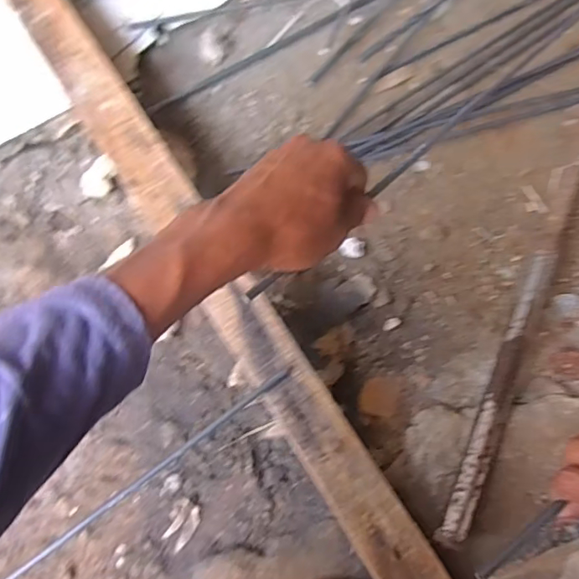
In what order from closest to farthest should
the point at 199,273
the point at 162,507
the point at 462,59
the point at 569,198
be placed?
1. the point at 199,273
2. the point at 162,507
3. the point at 569,198
4. the point at 462,59

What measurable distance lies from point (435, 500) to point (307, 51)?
539mm

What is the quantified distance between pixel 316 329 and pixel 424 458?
183 mm

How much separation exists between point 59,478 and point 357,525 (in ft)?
1.03

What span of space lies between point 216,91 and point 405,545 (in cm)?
54.4

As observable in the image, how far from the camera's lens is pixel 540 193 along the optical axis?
24.36 inches

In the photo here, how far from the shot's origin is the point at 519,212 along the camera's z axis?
62.3 cm

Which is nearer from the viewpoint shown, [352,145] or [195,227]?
[195,227]

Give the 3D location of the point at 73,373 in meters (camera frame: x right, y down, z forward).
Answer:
(-0.091, 0.036, 0.214)

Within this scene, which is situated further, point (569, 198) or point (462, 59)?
point (462, 59)

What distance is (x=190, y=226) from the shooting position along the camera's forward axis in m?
0.27

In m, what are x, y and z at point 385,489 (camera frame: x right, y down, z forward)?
(0.089, 0.185, 0.456)

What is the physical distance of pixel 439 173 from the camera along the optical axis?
2.047 ft

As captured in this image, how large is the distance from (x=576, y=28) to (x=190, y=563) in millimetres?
788

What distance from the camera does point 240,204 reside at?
0.28 meters

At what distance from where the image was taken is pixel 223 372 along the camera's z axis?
0.55 metres

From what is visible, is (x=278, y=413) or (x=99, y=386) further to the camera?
(x=278, y=413)

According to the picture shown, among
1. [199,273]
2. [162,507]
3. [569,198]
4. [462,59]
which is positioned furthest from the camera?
[462,59]

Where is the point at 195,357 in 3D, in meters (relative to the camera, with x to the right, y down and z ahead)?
(-0.104, 0.076, 0.558)

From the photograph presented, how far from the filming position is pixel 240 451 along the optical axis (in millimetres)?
530

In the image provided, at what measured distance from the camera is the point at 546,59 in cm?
64.3

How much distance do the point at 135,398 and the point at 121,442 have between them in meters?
0.05

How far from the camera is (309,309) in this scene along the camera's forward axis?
58.3 cm
